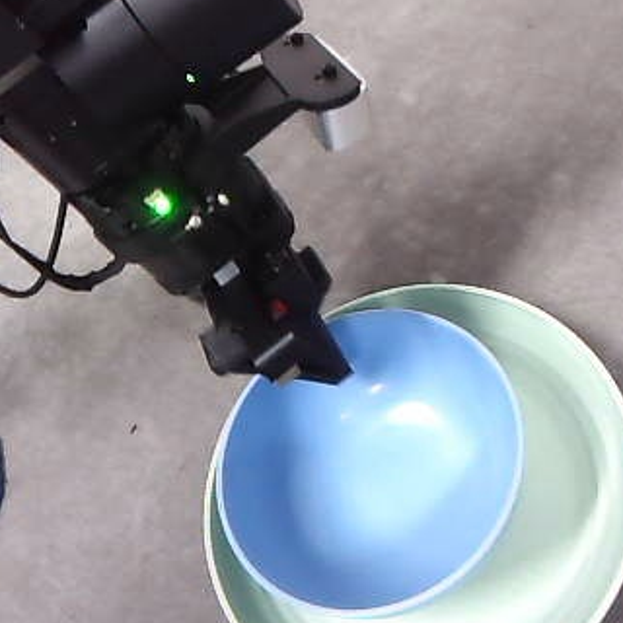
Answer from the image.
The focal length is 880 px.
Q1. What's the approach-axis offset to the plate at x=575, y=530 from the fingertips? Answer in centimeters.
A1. The plate at x=575, y=530: 20.3 cm.

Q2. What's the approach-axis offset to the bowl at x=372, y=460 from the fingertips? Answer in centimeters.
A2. The bowl at x=372, y=460: 24.4 cm.

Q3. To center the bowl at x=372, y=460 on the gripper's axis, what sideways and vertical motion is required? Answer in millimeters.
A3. Shift 22 mm right and 171 mm down.

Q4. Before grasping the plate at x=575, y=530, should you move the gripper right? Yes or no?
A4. yes

